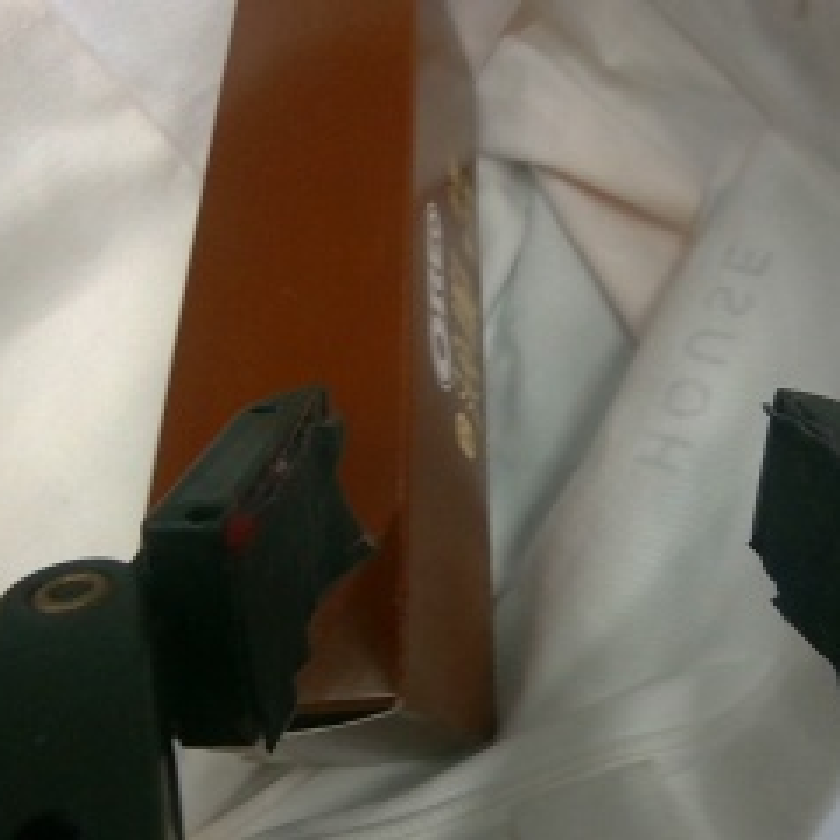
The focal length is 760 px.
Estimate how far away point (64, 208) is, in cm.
21.2
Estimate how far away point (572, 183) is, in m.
0.218
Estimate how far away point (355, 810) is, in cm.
14.8
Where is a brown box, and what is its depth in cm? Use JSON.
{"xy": [334, 288], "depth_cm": 13.9}
